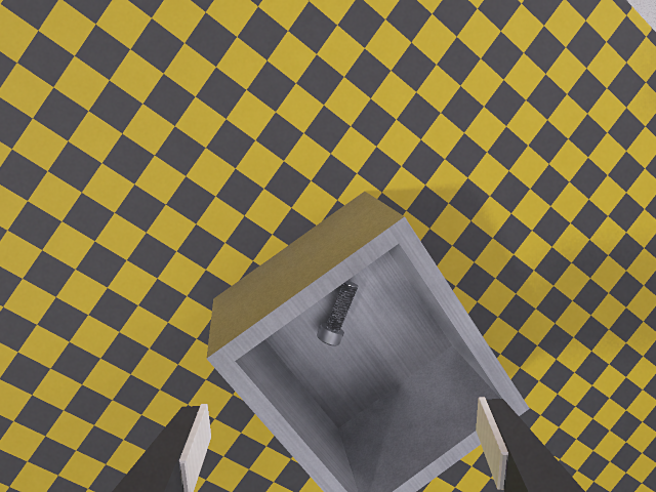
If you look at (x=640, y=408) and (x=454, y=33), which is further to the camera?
(x=640, y=408)

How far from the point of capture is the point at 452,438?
0.771 ft

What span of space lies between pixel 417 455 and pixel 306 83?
0.567 feet

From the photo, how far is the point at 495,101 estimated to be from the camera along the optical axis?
26.6 centimetres

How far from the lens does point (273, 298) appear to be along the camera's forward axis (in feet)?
0.704

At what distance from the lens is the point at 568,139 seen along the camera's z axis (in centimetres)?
27.7

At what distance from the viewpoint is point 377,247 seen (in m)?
0.204

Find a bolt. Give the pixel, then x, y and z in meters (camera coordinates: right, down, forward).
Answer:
(337, 316), at (0.005, 0.034, 0.267)

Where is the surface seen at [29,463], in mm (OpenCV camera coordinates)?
(-144, 105, 272)

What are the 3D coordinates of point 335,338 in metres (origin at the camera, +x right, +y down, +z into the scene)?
(0.004, 0.045, 0.266)

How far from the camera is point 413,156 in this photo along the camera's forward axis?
0.266m

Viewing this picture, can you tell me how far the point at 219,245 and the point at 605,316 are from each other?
21.7 centimetres

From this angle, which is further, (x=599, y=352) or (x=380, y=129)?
(x=599, y=352)

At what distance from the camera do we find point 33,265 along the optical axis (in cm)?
25.1

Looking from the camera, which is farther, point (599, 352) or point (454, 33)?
point (599, 352)

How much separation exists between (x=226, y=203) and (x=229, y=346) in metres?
0.079

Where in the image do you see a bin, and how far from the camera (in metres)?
(381,364), 0.287 metres

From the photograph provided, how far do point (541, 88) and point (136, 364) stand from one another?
0.786 ft

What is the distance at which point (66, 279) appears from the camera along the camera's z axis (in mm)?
254
